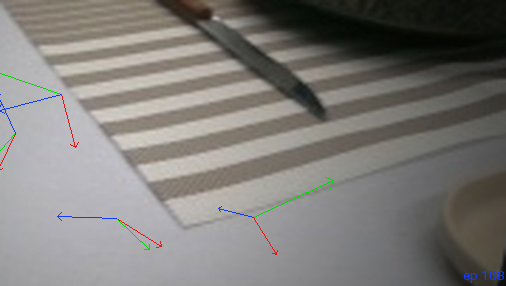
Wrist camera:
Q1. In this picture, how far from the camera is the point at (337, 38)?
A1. 365 mm

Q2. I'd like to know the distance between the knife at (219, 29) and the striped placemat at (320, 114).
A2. 89 mm

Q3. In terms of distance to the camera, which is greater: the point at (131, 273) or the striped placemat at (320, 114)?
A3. The striped placemat at (320, 114)

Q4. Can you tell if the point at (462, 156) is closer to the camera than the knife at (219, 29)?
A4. Yep

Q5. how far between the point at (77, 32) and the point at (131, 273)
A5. 176 mm

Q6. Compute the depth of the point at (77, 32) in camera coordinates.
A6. 322 mm

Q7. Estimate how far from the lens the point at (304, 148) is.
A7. 263 mm

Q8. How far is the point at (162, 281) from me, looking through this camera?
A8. 189 mm

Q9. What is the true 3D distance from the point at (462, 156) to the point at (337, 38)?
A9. 115 mm

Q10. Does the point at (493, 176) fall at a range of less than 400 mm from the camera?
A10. Yep

